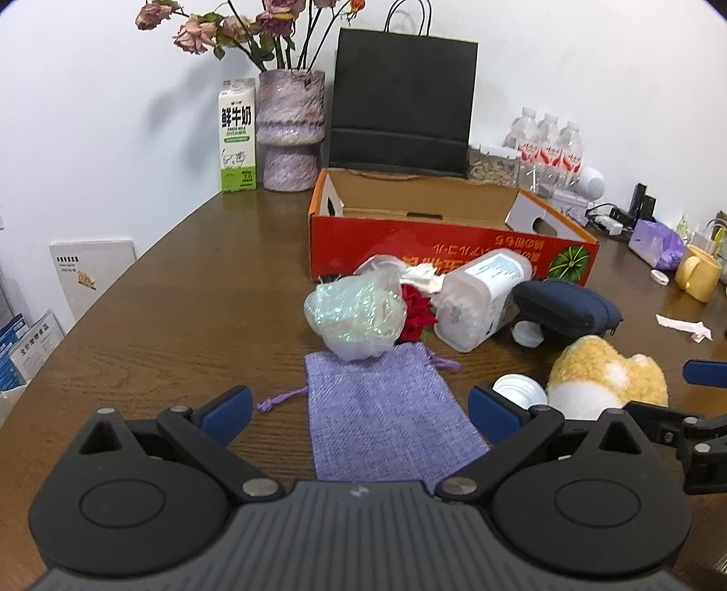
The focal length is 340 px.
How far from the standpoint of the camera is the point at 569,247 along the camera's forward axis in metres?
0.323

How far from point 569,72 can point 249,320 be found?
844 millimetres

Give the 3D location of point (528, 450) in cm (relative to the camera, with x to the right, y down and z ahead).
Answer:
(4.1, 3.6, 7.0)

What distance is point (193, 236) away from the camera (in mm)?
438

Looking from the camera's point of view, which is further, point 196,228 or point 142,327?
point 196,228

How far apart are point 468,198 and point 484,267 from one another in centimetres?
31.9

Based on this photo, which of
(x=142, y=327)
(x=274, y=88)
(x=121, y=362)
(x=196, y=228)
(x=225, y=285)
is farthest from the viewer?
(x=274, y=88)

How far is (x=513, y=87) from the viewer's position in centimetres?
58.3

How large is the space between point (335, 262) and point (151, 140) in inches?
27.52

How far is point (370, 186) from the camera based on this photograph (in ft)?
1.671

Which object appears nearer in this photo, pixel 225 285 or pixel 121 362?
pixel 121 362

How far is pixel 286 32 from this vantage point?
41.5 cm

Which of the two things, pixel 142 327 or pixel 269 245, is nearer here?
pixel 142 327

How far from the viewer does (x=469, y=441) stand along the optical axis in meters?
0.187

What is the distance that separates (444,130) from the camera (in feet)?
1.819

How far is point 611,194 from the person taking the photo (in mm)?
694

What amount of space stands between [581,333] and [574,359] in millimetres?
26

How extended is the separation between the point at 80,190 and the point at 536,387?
1.145 m

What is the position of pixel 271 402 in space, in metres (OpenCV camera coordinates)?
(-0.058, 0.064, 0.208)

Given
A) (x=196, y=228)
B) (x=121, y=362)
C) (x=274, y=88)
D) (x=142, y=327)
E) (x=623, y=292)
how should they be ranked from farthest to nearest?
(x=274, y=88) → (x=196, y=228) → (x=623, y=292) → (x=142, y=327) → (x=121, y=362)

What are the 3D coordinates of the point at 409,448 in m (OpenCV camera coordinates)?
(0.029, 0.085, 0.186)

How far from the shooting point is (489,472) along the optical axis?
0.064m

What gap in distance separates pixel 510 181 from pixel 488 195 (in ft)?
0.455
